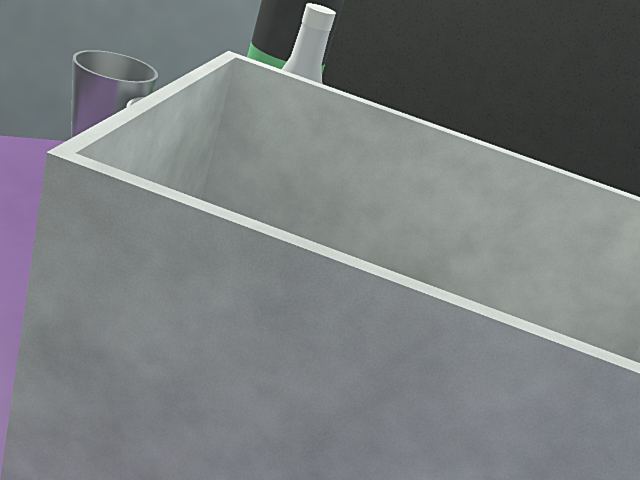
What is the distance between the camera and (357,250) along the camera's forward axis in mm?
625

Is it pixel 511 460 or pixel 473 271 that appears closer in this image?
pixel 511 460

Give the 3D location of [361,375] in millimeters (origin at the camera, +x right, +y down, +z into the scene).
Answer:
(20, 64, 371)

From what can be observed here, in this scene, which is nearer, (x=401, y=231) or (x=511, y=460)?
(x=511, y=460)

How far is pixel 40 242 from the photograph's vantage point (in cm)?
38.1

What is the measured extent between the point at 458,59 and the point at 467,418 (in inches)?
141.95

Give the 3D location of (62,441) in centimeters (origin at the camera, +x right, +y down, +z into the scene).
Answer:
(-14.1, 11.0, 43.0)

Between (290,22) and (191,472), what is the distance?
1.824ft

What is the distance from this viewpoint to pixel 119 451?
0.424 meters

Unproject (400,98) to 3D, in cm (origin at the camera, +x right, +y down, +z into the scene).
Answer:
(40.2, -70.7, 393.3)

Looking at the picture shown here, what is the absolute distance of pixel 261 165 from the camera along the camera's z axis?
61.4cm

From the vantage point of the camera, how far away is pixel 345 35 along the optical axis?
3.876m

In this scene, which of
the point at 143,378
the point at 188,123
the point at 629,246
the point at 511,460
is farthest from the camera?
the point at 629,246

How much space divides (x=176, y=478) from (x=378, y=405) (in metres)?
0.125

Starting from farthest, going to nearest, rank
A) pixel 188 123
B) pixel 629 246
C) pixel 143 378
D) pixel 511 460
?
1. pixel 629 246
2. pixel 188 123
3. pixel 143 378
4. pixel 511 460

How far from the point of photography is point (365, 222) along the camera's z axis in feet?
2.013

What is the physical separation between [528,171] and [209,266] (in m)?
0.294

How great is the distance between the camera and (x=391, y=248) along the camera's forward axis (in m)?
0.617

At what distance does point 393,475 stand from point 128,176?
0.636 feet

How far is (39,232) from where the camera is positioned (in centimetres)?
37.9

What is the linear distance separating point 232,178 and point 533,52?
3363 millimetres

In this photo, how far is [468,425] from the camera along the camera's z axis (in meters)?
0.369

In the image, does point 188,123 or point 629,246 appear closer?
point 188,123
